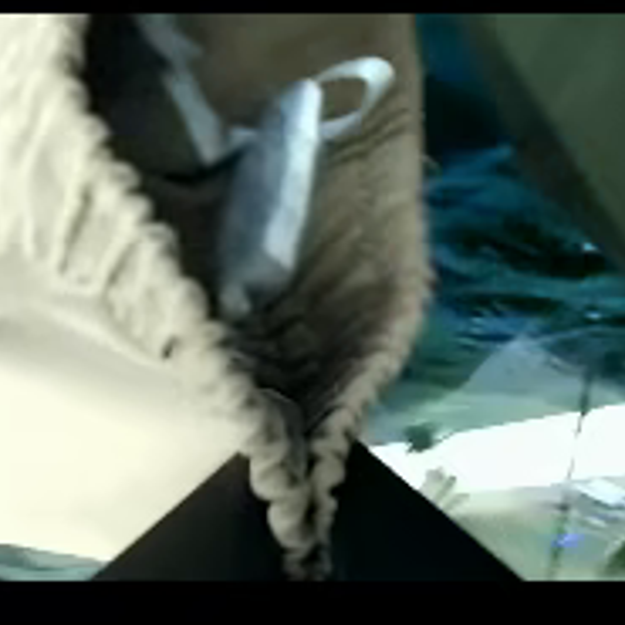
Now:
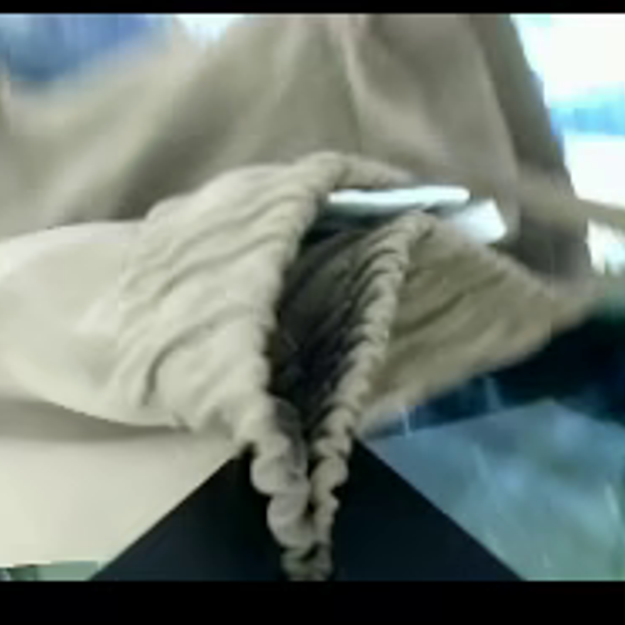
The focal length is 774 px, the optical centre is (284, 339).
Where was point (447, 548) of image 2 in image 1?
on the gripper
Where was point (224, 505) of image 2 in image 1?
on the gripper
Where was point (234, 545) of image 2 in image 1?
on the gripper
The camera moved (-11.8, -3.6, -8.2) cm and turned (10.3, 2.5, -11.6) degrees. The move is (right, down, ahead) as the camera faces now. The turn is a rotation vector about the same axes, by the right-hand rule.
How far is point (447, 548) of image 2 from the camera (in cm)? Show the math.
In image 1: it moves with the camera, so can't triangulate
Estimated depth ≈ 10.9 cm
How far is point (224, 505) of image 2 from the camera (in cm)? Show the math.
In image 1: it moves with the camera, so can't triangulate
Estimated depth ≈ 12.2 cm
